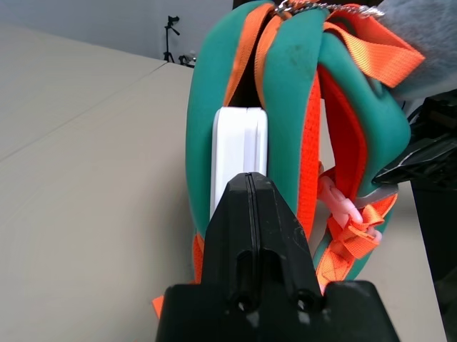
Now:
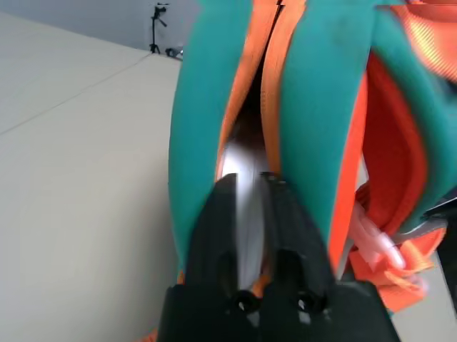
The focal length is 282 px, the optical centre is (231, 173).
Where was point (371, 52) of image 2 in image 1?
[320, 64]
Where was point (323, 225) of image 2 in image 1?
[292, 183]
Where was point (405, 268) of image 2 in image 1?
[363, 222]
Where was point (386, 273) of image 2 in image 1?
[350, 227]
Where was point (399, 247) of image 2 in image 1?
[362, 209]
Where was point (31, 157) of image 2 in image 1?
[68, 154]
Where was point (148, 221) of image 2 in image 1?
[167, 206]
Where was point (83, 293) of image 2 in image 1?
[116, 260]
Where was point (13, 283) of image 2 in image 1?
[62, 251]
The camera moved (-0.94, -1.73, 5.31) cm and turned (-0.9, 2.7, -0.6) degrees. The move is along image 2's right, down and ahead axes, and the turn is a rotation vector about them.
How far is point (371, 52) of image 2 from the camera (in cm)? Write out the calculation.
Same point in image 1: (320, 64)
Lens distortion: small
Corrected for the turn = (320, 64) rotated by (0.9, -2.7, 0.6) degrees = (307, 61)
Disparity in x = 307 - 371 = -64 px
Pixels from centre = 307 - 231 = 76 px
Depth = (focal length · move right - pixels from centre · move ahead) / disparity = (282 · (-0.94) - 76 · 5.31) / (-64) = (-265.08 - 403.56) / (-64) = -668.64 / (-64) = 10.4 cm
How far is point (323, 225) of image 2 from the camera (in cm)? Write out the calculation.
Same point in image 1: (292, 183)
Lens distortion: small
Corrected for the turn = (292, 183) rotated by (0.9, -2.7, 0.6) degrees = (278, 179)
Disparity in y = 179 - 225 = -46 px
Pixels from centre = 179 - 173 = 6 px
Depth = (focal length · move down - pixels from centre · move ahead) / disparity = (282 · (-1.73) - 6 · 5.31) / (-46) = (-487.86 - 31.86) / (-46) = -519.72 / (-46) = 11.3 cm
